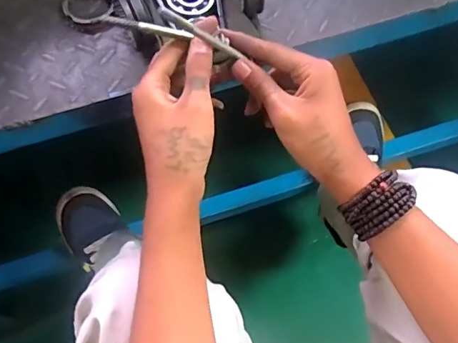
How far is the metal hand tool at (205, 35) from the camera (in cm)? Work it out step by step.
Edge pixels: (159, 9), (244, 58)
Real size across the line of sight ≈ 8.1 cm
Size in the image = sqrt((244 - 159)^2 + (58 - 9)^2) = 98 px
Focal length ≈ 470 px
Distance = focal length * real size / size in the image = 470 * 8.1 / 98 = 38.8 cm
